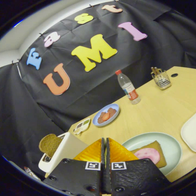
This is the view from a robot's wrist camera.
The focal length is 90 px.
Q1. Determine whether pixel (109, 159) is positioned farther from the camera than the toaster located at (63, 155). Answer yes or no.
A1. No

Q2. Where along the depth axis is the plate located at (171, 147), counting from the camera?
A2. 12.4 cm

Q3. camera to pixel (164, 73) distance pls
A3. 36.2 cm

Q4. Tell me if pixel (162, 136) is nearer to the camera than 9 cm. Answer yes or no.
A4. No

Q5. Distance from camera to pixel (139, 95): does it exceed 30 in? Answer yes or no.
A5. No

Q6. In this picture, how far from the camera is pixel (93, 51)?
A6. 70.8 cm

